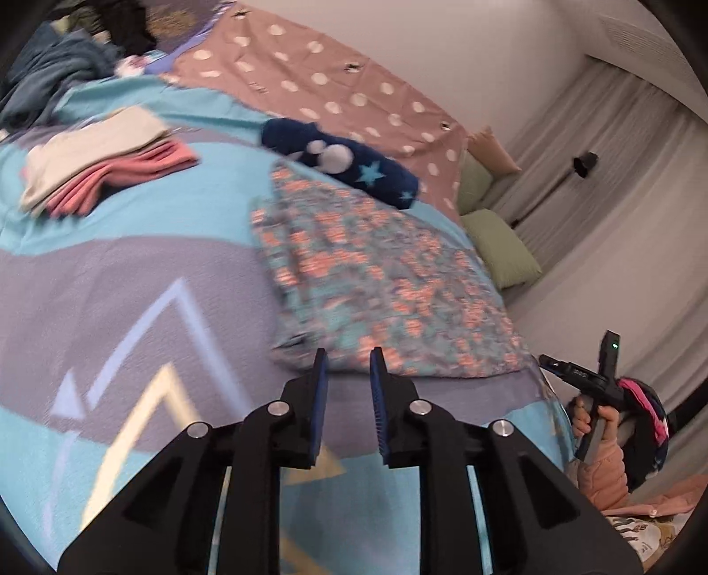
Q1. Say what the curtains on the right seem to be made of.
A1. They seem to be made of fabric.

Q2. The spot at (292,464) nearer to the lens than the navy star-print garment seen at (341,164)?
A2. Yep

Q3. Report the depth value at the teal floral garment seen at (381,283). Measure in cm.
A3. Approximately 27.3 cm

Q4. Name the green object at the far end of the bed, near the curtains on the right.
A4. A green pillow or cushion

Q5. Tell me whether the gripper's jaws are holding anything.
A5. No, the gripper's jaws are open and empty.

Q6. I'm wondering how far the spot at (534,194) is from the spot at (568,283). Measure in cm.
A6. Approximately 60.3 cm

Q7. How far is it from the navy star-print garment seen at (341,164) over to the teal floral garment seen at (381,283), in cm?
A7. Approximately 33.3 cm

